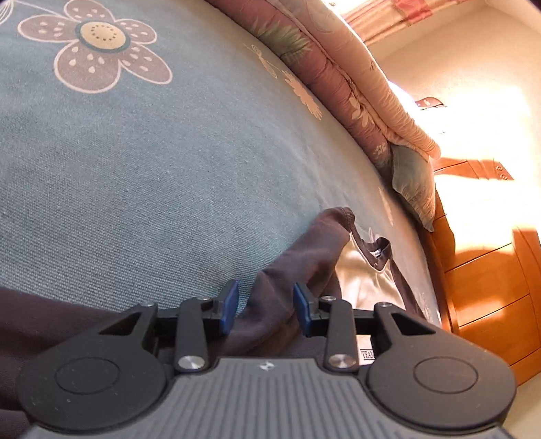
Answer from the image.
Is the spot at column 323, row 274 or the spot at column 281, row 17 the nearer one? From the camera's viewpoint, the closer of the spot at column 323, row 274 and the spot at column 281, row 17 is the spot at column 323, row 274.
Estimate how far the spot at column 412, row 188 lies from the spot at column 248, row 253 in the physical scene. The spot at column 248, row 253 and the spot at column 412, row 188 are 88.4 cm apart.
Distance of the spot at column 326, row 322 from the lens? Measured from the camera, the spot at column 326, row 322 is 9.8 cm away.
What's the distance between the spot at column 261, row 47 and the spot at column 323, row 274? The Euclidean distance from the spot at column 261, row 47 to the spot at column 323, row 274 measures 56.5 cm.
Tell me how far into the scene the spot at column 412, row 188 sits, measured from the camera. The spot at column 412, row 188 is at a depth of 86.0 cm.
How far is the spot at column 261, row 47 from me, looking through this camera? The spot at column 261, row 47 is at a depth of 52.5 cm.
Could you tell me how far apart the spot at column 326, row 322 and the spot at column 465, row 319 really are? The spot at column 326, row 322 and the spot at column 465, row 319 are 112.0 cm apart.
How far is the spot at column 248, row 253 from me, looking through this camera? From the viewpoint of this photo, the spot at column 248, row 253 is 18.5 cm away.
